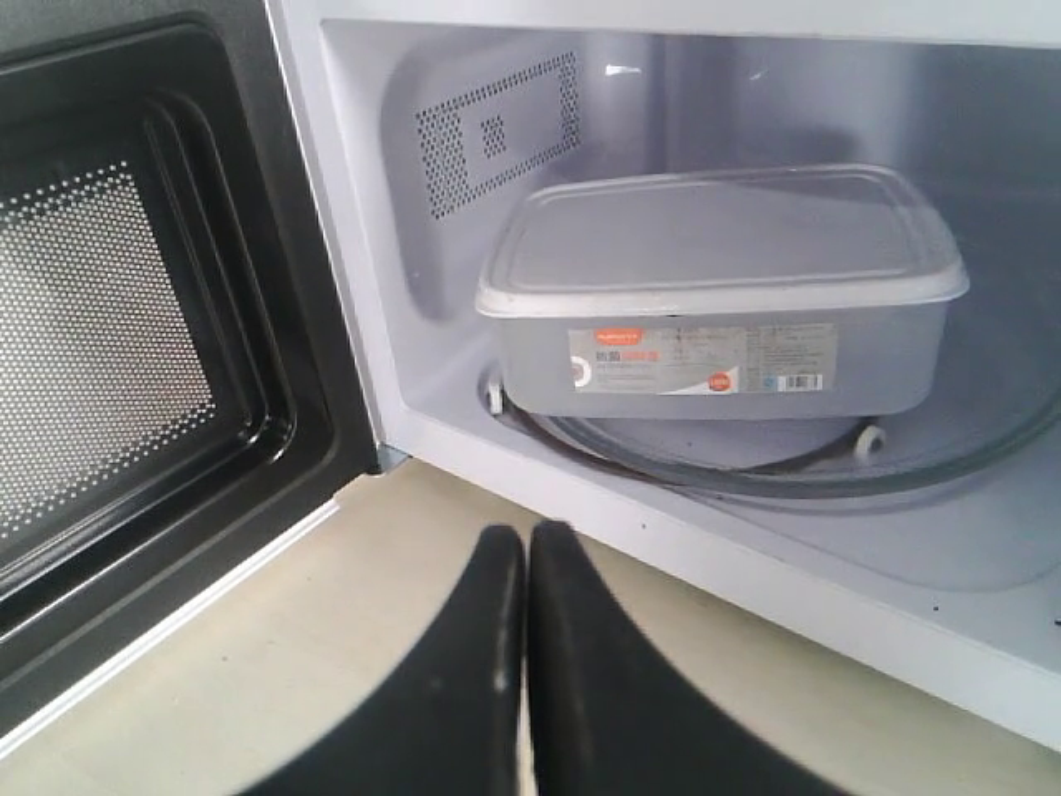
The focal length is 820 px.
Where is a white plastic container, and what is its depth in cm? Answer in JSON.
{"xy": [771, 294], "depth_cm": 30.4}
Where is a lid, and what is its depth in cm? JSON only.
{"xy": [816, 236], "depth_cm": 33.4}
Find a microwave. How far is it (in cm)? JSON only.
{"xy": [322, 165], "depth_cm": 32.2}
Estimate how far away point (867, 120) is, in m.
0.471
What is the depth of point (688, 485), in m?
0.323
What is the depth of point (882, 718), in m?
0.287
